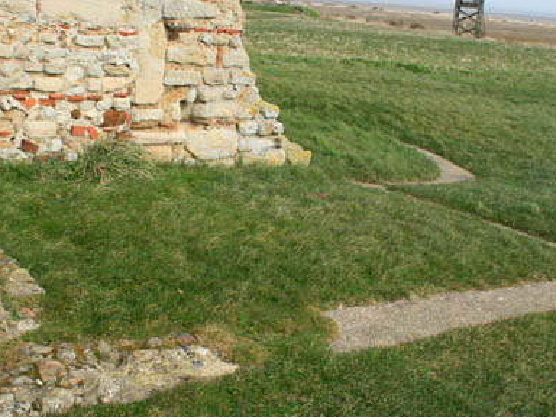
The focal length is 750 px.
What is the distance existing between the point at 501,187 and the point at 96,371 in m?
7.81

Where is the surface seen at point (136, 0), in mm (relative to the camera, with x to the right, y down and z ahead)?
(-1487, -2187, 7782)

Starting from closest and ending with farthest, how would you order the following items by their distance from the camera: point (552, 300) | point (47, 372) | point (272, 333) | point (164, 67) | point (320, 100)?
1. point (47, 372)
2. point (272, 333)
3. point (552, 300)
4. point (164, 67)
5. point (320, 100)

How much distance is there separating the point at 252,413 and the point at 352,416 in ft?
1.89

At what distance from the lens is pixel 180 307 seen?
5070 millimetres

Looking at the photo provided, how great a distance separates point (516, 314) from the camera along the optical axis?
6140mm

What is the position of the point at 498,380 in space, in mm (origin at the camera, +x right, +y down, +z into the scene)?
(1426, 1113, 4962)

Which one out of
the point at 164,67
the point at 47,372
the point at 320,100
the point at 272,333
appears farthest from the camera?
the point at 320,100

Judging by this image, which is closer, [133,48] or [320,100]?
[133,48]

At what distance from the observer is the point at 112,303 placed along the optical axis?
16.3ft

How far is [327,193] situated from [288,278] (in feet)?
9.13

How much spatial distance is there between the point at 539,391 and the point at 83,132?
5000 millimetres

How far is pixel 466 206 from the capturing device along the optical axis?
31.3ft

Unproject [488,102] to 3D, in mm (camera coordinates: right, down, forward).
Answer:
(4861, -2467, 17727)

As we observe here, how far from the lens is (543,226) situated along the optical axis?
29.5 ft

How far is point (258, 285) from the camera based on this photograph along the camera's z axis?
18.4ft

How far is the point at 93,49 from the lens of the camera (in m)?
7.51

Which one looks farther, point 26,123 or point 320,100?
point 320,100

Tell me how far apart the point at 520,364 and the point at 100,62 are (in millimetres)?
4921

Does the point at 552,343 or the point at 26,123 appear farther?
the point at 26,123

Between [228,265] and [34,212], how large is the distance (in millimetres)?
1795

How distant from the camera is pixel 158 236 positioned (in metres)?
6.14

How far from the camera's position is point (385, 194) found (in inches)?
362
